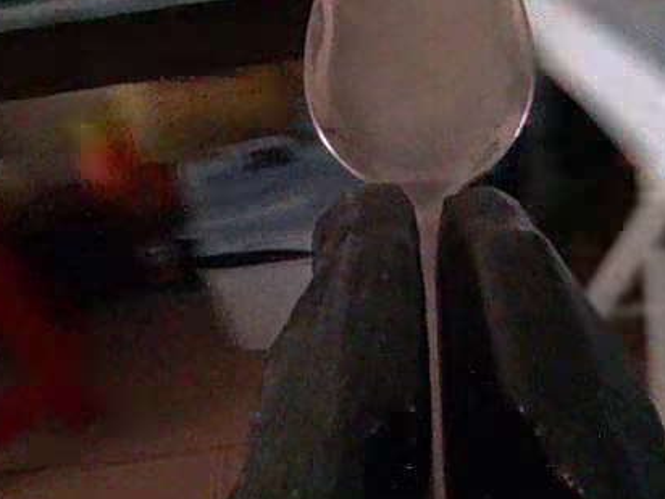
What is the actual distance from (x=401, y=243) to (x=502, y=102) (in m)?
0.052

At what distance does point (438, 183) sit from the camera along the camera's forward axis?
0.382 ft

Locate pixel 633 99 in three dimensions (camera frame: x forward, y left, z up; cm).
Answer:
(28.3, -13.6, 6.8)

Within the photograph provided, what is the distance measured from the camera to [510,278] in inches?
2.69

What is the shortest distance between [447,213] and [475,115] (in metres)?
0.030

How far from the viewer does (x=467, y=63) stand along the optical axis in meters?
0.115

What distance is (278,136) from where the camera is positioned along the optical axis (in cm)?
121.8

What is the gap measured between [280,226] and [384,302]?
1.049m

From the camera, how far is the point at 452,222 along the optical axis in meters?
0.086

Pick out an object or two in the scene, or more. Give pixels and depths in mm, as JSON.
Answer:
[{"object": "metal spoon", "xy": [420, 37], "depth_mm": 116}]

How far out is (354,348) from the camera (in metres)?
0.063

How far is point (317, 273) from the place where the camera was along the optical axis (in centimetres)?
8.0

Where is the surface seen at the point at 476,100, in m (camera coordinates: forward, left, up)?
(0.115, -0.026, 0.027)

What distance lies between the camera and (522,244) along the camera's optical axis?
7.3cm

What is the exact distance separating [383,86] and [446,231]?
0.133 feet
